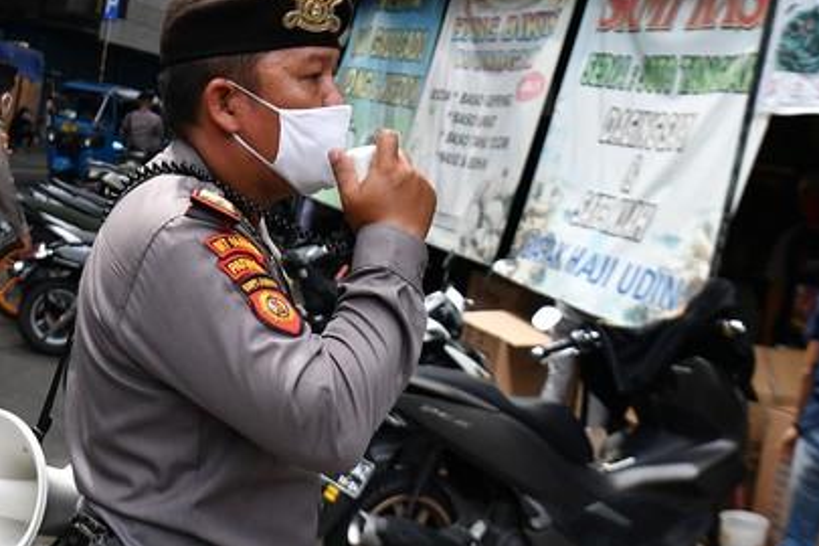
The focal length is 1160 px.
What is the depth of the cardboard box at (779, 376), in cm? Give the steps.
Edge pixels: (776, 346), (776, 406)
Actual size ≈ 30.5 cm
Apparent size = 406 − 346 = 60 px
Depth = focal length × actual size / apparent size = 1160 × 30.5 / 60 = 589.7 cm
